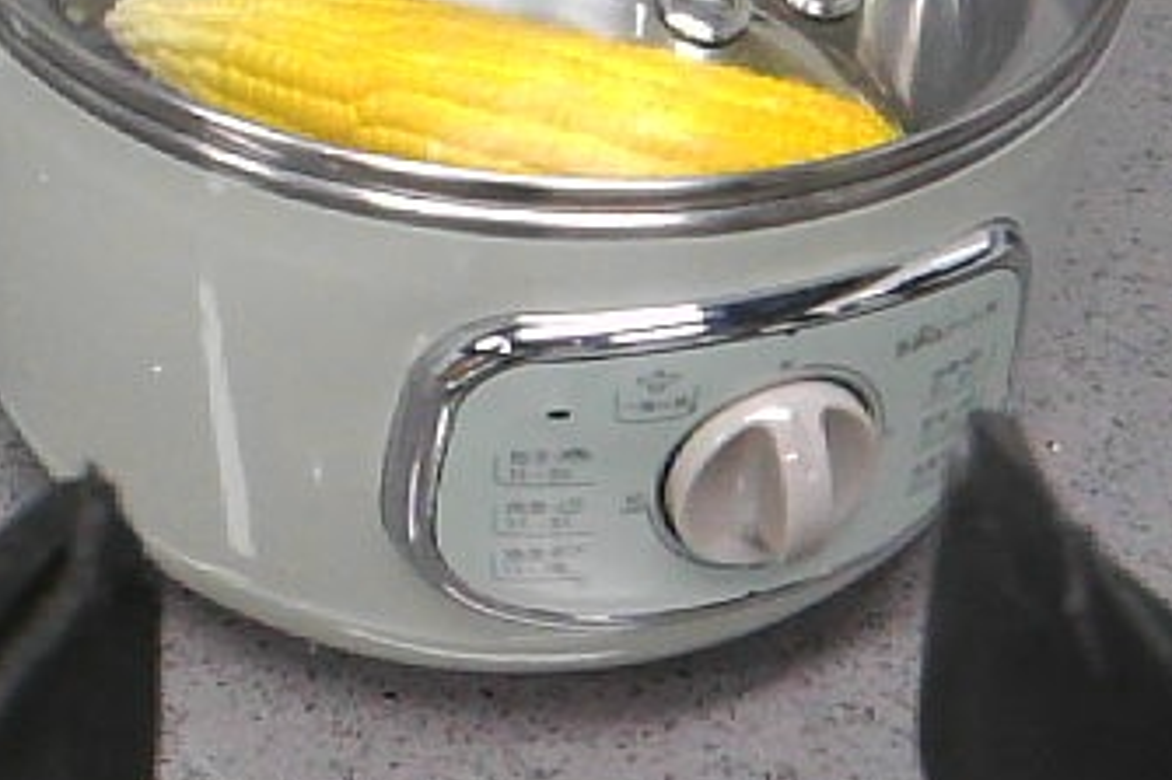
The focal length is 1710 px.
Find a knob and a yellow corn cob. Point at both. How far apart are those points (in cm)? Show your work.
Knob: pixel (778, 466), depth ≈ 29.0 cm
Yellow corn cob: pixel (446, 82), depth ≈ 32.0 cm
Offset in the image plane ≈ 8.9 cm
Depth offset = 32.0 - 29.0 = 3.0 cm
Total distance = sqrt(offset in the image plane^2 + depth offset^2) = sqrt(8.9^2 + 3.0^2) = 9.4 cm
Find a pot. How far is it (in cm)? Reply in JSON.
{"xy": [414, 407], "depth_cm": 28.0}
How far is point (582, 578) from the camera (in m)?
0.30
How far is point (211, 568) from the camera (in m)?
0.32
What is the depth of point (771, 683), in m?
0.36
